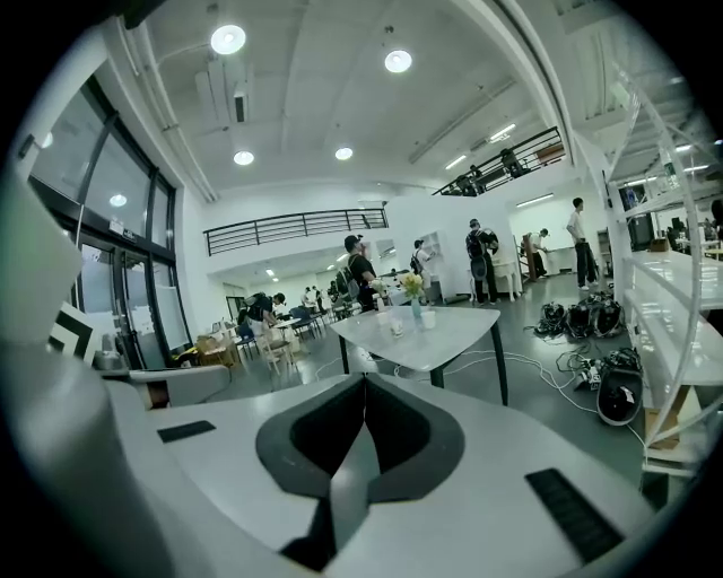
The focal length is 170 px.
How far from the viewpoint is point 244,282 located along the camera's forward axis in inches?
203.37

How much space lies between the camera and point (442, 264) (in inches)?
164.44

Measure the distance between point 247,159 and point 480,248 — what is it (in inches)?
235.01

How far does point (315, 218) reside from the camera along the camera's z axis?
5026mm

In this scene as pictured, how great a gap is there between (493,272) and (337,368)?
11.037 feet

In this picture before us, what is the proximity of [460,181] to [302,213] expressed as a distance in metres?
5.215

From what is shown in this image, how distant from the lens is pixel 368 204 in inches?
228.36

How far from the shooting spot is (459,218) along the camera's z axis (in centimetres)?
366.6

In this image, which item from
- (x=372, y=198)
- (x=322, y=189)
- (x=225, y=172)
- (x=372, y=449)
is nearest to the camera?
(x=372, y=449)

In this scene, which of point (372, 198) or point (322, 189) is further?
point (372, 198)

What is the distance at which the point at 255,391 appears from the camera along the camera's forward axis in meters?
1.853

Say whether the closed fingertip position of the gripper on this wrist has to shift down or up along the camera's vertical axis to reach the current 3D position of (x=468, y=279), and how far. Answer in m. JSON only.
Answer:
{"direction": "up", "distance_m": 0.345}

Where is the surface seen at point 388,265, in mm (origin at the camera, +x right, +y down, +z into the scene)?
(798, -915, 6001)

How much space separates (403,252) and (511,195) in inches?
134.52

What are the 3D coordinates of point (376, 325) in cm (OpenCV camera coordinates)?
(7.4, 23.1, 113.2)

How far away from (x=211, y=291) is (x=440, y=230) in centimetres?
651.7

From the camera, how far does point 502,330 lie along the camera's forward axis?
74.01 inches

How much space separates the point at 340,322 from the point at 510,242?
3744 mm

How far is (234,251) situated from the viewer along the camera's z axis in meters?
4.095

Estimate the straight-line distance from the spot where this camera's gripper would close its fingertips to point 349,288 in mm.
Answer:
1879

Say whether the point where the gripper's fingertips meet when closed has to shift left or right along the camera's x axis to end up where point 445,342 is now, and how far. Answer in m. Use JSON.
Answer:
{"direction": "right", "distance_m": 0.328}

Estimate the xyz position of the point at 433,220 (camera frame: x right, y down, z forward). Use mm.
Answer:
(1819, -1911, 4226)

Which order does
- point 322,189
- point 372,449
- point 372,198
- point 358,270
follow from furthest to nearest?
point 372,198
point 322,189
point 358,270
point 372,449

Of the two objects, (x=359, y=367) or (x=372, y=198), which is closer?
(x=359, y=367)

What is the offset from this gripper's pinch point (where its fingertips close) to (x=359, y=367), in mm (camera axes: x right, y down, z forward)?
(-70, 935, 1997)

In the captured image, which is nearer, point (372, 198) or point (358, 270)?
point (358, 270)

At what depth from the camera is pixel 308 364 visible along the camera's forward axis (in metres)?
2.544
